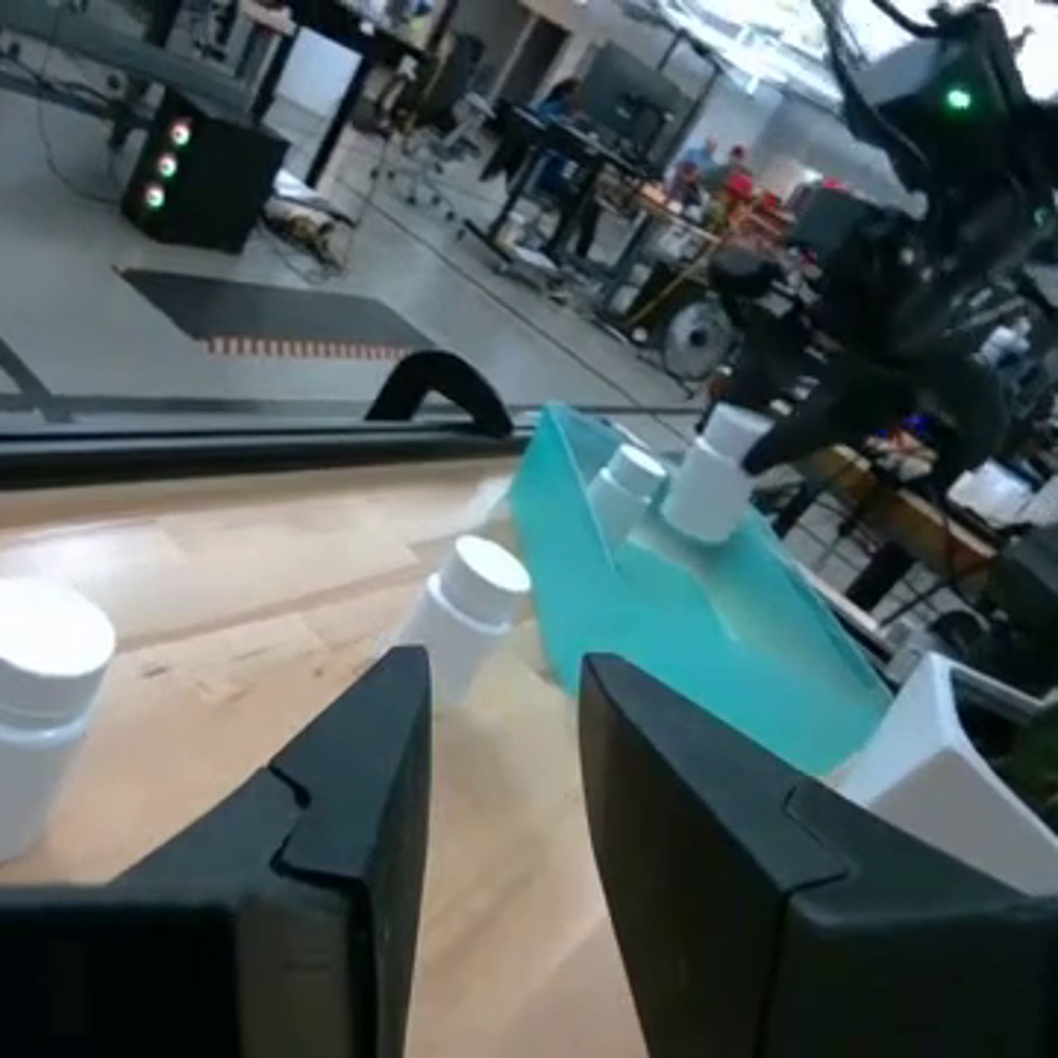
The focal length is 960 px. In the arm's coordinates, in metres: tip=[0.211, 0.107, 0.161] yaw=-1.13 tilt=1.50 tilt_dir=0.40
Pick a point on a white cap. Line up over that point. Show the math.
White cap: pixel (33, 650)
Where the gripper would land: below the picture
Error right in the picture ~ -0.065 m
Error up in the picture ~ 0.104 m
Picture right, in the arm's axes = (cos(yaw), sin(yaw)) = (cos(-1.13), sin(-1.13)) = (0.427, -0.904)
Picture up, in the arm's axes = (-sin(yaw), cos(yaw)) = (0.904, 0.427)
Move = error right * picture right + error up * picture up = -0.065 * (0.427, -0.904) + 0.104 * (0.904, 0.427) = (0.066, 0.103) m
New position = tip + move = (0.211, 0.107) + (0.066, 0.103) = (0.277, 0.210) m
Distance to move = sqrt(0.066**2 + 0.103**2) = 0.122 m
Lined up already (within 0.02 m)? 0.122 >= 0.02, so no
